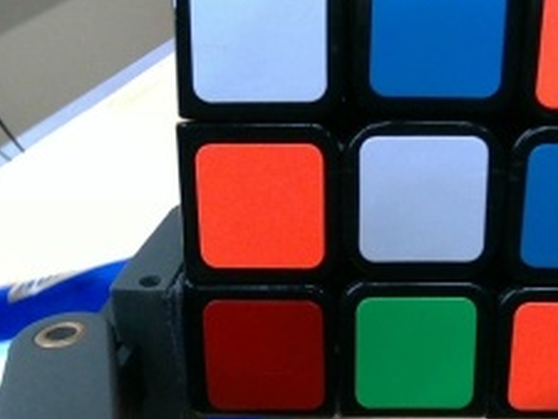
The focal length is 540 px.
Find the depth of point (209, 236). 7.3 cm
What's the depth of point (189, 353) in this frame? 7.6 cm
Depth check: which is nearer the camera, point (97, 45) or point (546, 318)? point (546, 318)
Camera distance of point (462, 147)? 6.5 cm
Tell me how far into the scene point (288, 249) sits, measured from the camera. 7.2 cm
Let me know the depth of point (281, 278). 7.3 cm
